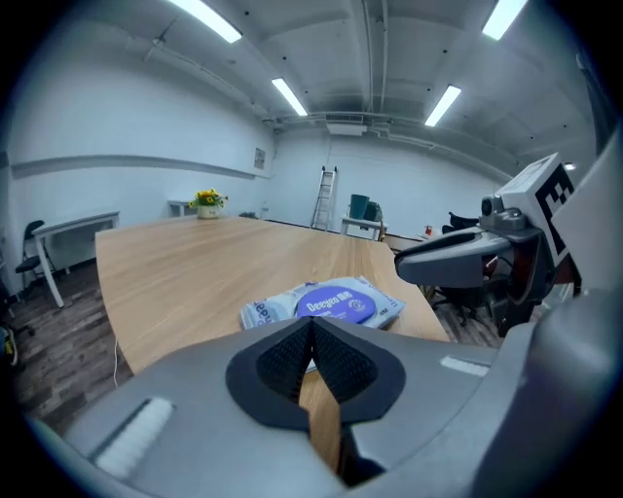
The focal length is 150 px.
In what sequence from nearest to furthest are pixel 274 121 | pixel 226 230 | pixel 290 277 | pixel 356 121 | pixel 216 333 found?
pixel 216 333 < pixel 290 277 < pixel 226 230 < pixel 356 121 < pixel 274 121

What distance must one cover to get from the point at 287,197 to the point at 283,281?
4.28 meters

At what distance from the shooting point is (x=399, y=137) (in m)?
2.73

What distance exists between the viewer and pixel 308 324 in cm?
9.8

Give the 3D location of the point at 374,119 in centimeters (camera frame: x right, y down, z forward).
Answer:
(149.0, -295.2, 264.1)

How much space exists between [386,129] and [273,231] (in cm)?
383.5

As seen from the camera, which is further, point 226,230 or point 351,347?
point 226,230

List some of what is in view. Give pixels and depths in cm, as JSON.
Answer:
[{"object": "round purple lid", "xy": [335, 303], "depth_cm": 17.2}]

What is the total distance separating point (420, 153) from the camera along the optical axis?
292.6cm

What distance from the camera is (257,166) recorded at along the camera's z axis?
3639mm

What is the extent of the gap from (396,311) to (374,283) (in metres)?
0.12

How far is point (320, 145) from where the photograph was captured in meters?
3.67

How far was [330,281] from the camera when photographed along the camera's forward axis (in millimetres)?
233

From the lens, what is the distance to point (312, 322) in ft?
0.33

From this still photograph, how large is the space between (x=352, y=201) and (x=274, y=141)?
3908 millimetres

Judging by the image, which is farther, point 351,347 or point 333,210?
point 333,210

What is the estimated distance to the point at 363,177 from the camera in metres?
3.52

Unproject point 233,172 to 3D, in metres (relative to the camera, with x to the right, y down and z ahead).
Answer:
(-1.814, -1.701, 3.005)
